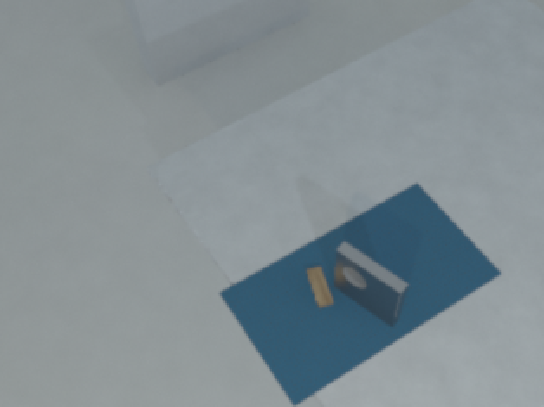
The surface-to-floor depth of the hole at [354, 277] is 1.0 cm.
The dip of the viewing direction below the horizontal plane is 54°.
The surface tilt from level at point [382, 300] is 90°.
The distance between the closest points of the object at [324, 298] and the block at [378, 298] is 1.4 cm.
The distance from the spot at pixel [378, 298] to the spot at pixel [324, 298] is 12.0 cm.
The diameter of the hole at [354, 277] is 5.4 cm.
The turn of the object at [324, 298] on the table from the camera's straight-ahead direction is 10°.
